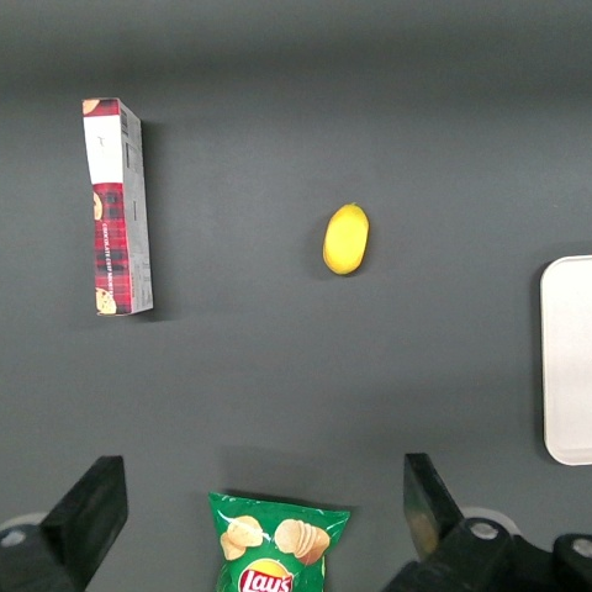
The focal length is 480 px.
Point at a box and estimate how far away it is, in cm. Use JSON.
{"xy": [112, 128], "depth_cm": 52.1}
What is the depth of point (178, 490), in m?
0.637
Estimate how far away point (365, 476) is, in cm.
62.9
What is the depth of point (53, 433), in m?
0.635
